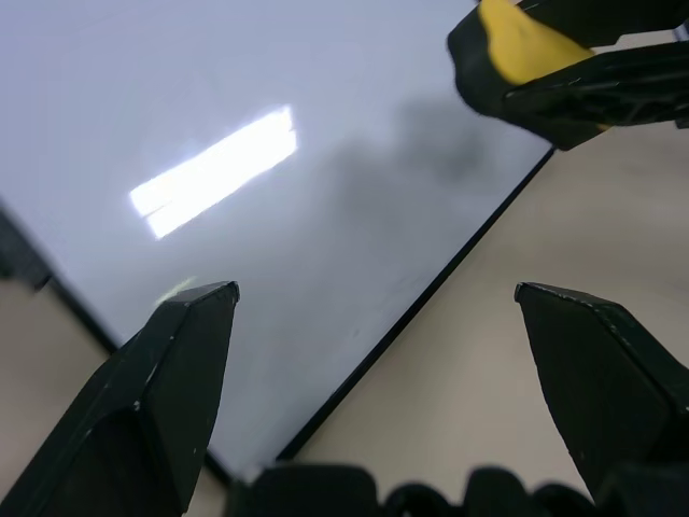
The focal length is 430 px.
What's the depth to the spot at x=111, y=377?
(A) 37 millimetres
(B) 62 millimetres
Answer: (B)
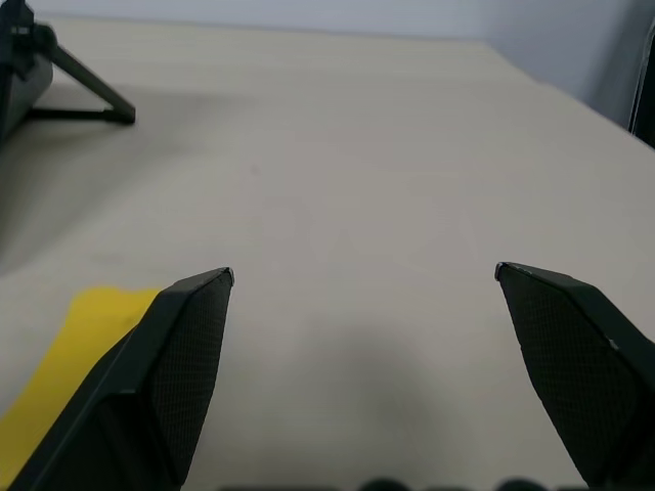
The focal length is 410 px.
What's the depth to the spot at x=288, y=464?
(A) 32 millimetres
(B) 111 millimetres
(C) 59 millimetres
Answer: (B)
